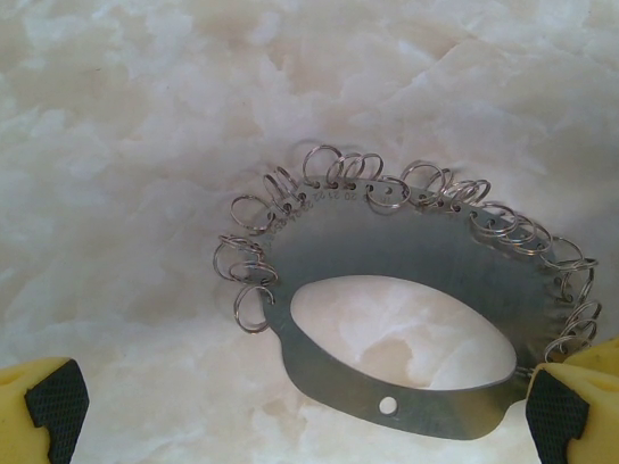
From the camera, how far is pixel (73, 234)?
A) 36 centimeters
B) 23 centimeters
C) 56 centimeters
B
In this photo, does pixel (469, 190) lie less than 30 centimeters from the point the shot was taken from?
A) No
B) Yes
B
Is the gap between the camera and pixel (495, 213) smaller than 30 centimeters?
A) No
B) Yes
B
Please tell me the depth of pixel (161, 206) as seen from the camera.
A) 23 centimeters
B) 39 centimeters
A
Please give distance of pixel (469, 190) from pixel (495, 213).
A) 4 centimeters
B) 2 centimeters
B
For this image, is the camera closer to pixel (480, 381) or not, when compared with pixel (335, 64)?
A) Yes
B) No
A
